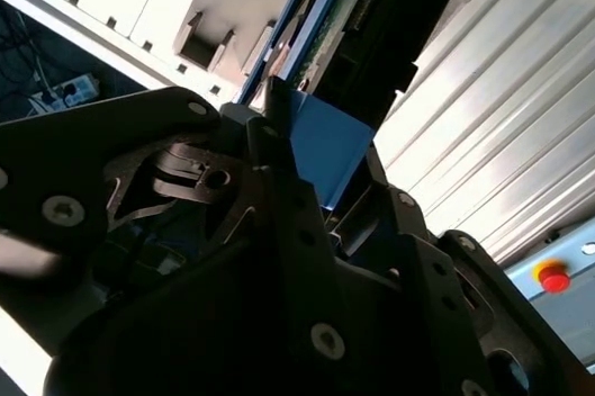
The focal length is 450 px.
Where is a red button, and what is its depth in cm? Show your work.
Pixel: (553, 278)
Endpoints: (548, 266), (560, 291)
Span in pixels = √((560 - 548)² + (291 - 266)²) = 28 px
True span ≈ 2.9 cm
Distance = focal length × true span / span in pixels = 450 × 2.9 / 28 = 46.6 cm
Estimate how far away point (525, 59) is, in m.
0.419
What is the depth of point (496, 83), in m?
0.433
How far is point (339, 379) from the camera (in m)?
0.062
